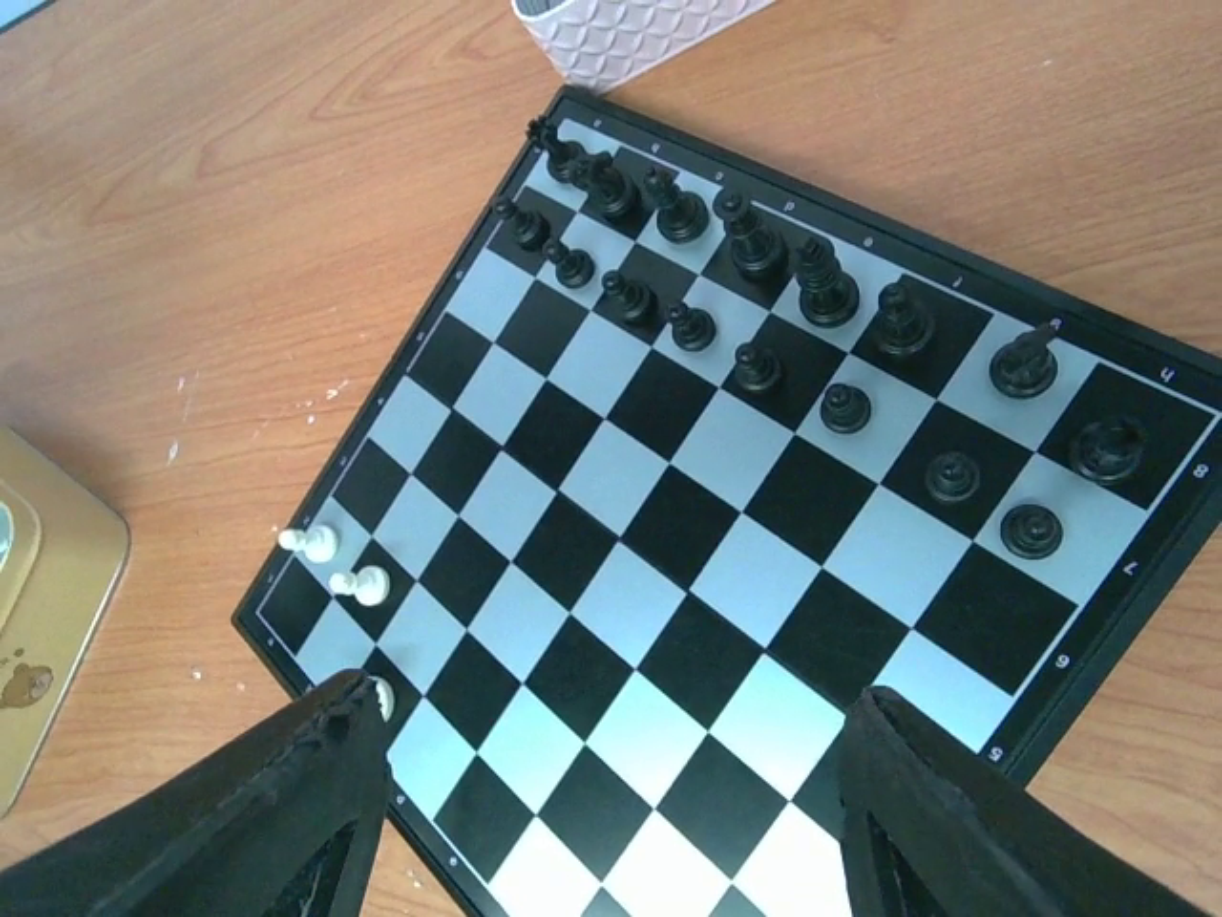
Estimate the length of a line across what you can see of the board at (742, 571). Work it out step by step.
Actual size ≈ 27.6 cm
Edges: (396, 354), (1041, 759)
Apparent size = √((1041 - 396)² + (759 - 354)²) = 762 px
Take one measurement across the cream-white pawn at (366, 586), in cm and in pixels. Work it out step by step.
Actual size ≈ 2.3 cm
Edges: (331, 586), (388, 586)
Apparent size = 388 - 331 = 57 px
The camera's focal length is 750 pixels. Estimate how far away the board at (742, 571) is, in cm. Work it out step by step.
Distance = focal length · actual size / apparent size = 750 · 27.6 / 762 = 27.2 cm
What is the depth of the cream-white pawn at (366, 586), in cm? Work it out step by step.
Distance = focal length · actual size / apparent size = 750 · 2.3 / 57 = 30.3 cm
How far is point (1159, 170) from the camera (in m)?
0.231
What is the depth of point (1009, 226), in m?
0.247
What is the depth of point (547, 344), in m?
0.295
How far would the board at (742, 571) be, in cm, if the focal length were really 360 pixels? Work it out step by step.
Distance = focal length · actual size / apparent size = 360 · 27.6 / 762 = 13.0 cm
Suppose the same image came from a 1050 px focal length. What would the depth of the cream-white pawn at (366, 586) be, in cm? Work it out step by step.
Distance = focal length · actual size / apparent size = 1050 · 2.3 / 57 = 42.4 cm
